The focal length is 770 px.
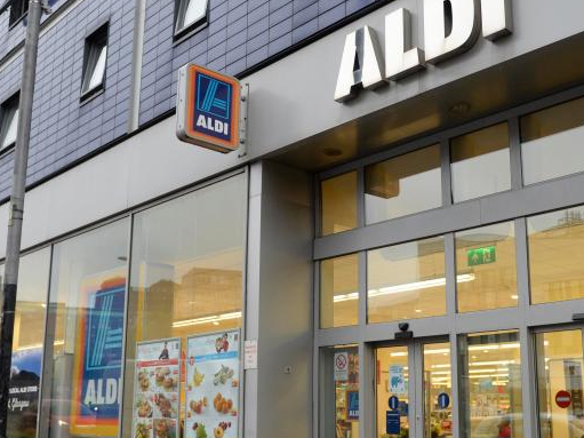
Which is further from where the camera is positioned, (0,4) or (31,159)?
(0,4)

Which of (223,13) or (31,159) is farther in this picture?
(31,159)

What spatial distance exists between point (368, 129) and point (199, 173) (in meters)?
2.82

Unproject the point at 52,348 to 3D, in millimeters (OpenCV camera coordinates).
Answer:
(-4124, 2241, 13499)

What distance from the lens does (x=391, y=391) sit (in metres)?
8.86

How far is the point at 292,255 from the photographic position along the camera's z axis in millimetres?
9800

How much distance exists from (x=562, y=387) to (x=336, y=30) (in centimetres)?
470

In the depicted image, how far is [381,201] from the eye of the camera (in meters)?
9.49

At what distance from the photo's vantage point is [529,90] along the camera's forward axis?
7.68m

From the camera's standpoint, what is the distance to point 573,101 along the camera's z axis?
760 cm

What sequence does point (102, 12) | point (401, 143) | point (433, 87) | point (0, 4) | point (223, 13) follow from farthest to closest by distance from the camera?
point (0, 4)
point (102, 12)
point (223, 13)
point (401, 143)
point (433, 87)

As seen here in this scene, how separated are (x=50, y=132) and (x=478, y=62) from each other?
976 cm

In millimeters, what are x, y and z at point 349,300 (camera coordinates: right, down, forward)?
(721, 1018, 9547)

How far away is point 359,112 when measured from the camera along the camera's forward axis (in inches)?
334

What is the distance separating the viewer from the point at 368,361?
29.8 ft

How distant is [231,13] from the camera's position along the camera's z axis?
10800 mm

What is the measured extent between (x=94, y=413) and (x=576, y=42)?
8853 millimetres

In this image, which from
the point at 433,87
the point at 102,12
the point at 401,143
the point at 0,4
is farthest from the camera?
the point at 0,4

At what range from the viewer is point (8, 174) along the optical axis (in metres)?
16.2

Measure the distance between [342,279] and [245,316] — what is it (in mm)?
1317

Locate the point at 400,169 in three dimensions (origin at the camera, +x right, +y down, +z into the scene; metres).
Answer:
(1.33, -0.60, 9.32)

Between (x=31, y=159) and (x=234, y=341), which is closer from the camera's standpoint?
(x=234, y=341)

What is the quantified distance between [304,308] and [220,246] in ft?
4.65
